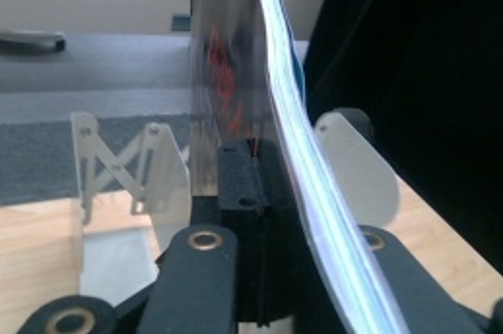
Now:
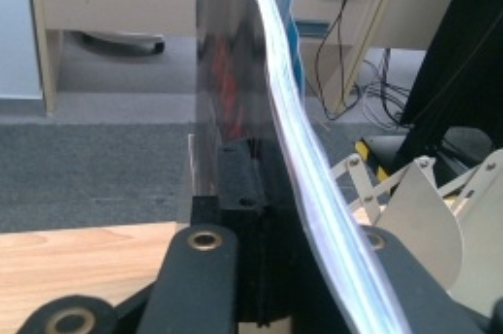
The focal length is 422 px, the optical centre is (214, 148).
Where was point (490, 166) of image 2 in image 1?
[322, 127]
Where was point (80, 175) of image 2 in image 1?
out of view
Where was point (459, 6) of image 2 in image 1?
[330, 2]
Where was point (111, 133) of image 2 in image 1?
[14, 133]
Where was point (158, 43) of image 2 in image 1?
[59, 41]
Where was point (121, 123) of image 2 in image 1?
[24, 122]
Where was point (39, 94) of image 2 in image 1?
out of view
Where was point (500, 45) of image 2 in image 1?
[366, 35]
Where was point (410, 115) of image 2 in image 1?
hidden
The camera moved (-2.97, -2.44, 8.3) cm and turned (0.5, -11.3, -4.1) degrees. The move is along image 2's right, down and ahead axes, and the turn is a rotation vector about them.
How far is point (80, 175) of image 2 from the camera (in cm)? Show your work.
Match in image 1: out of view, so can't triangulate
Estimated depth ≈ 137.5 cm
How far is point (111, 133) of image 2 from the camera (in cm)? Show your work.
Match in image 1: (14, 133)
Lens distortion: small
With the camera's turn undone = (14, 133) rotated by (-0.5, 11.3, 4.1) degrees = (110, 127)
Disparity in y = 127 - 133 = -6 px, too small to triangulate
Estimated depth ≈ 156.3 cm
